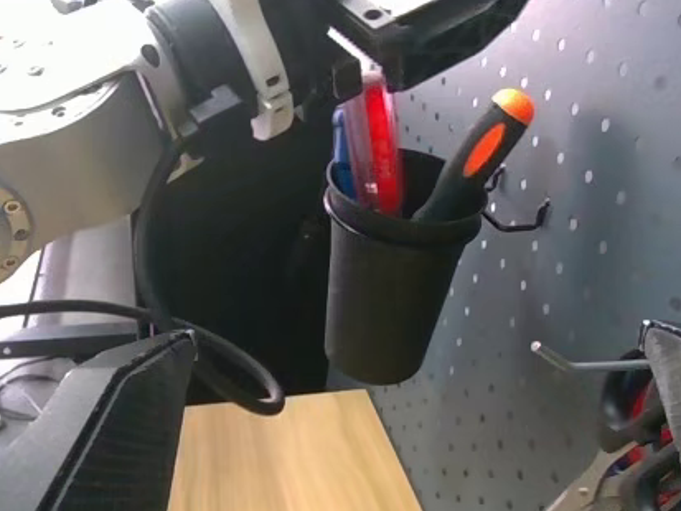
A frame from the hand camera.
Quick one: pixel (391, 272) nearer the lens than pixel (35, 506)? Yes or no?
No.
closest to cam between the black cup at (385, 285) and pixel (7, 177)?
Pixel (7, 177).
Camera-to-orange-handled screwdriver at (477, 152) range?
About 12.3in.
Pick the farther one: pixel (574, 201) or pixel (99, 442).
Pixel (574, 201).
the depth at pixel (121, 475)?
About 3.0in.
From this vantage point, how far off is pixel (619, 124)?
About 10.8in.
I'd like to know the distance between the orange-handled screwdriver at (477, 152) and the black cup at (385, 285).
About 3.1in.
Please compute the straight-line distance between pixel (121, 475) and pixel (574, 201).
About 10.5in.
